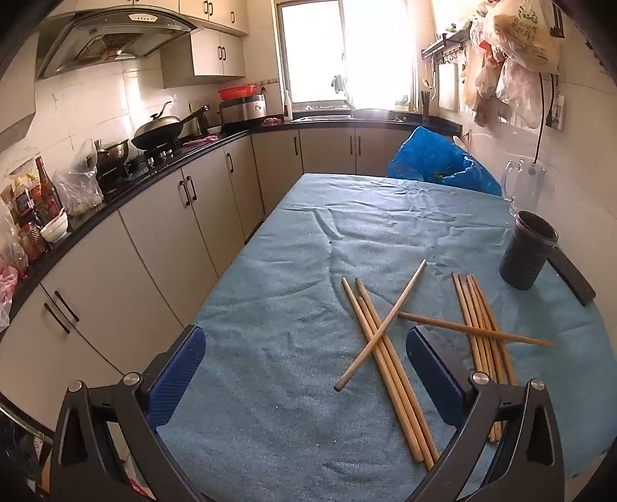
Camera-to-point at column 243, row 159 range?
145 centimeters.
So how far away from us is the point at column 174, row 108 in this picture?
130 centimeters.
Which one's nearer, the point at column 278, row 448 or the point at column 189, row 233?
The point at column 278, row 448.
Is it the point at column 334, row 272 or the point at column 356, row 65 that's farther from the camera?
The point at column 356, row 65.
